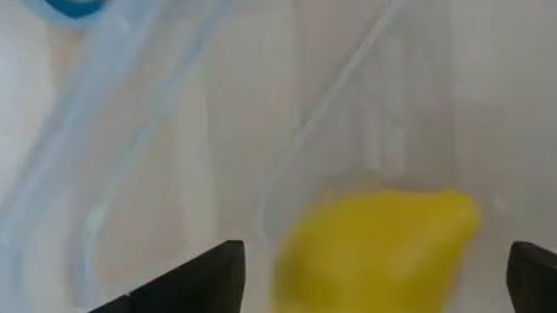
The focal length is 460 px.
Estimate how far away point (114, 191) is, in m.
0.160
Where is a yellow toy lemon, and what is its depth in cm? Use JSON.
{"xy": [366, 264], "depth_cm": 12.2}
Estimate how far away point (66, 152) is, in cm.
16.3
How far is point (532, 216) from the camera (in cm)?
13.0
